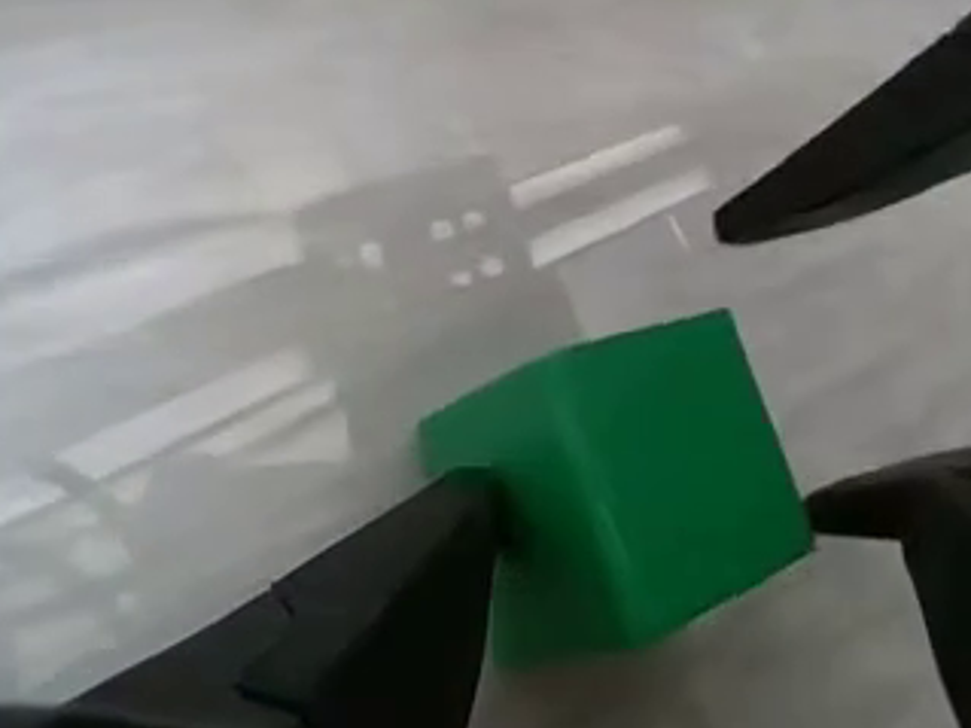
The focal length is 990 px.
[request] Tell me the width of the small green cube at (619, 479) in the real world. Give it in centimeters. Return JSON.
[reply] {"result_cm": 3.1}
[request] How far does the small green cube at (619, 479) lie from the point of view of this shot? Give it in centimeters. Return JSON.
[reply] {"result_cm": 9.6}
